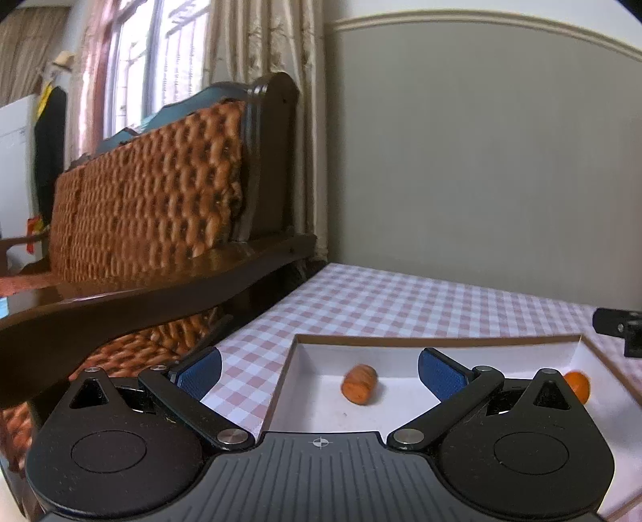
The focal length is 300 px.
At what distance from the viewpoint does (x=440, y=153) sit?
496mm

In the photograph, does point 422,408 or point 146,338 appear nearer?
point 422,408

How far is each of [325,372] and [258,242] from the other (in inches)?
11.23

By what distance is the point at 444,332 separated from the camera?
0.355 metres

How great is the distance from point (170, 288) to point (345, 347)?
0.643 ft

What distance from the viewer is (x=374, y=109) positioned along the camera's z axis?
0.526m

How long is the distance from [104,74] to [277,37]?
4.805 ft

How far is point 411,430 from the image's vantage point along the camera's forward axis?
6.3 cm

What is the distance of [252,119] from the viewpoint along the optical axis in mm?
466

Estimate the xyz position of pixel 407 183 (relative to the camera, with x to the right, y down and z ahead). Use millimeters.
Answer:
(168, -182, 546)

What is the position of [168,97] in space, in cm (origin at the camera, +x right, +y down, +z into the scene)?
(-66.4, -78.2, 101.0)

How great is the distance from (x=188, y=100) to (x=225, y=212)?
1.249 ft

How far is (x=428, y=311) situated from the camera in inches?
16.13

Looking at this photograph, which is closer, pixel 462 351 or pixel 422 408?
pixel 422 408

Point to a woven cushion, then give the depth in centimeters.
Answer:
(148, 197), 60.5 centimeters

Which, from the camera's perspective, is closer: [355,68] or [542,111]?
[542,111]

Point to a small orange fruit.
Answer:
(580,385)

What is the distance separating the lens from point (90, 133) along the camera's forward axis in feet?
3.697

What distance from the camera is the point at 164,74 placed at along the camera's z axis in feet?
3.131
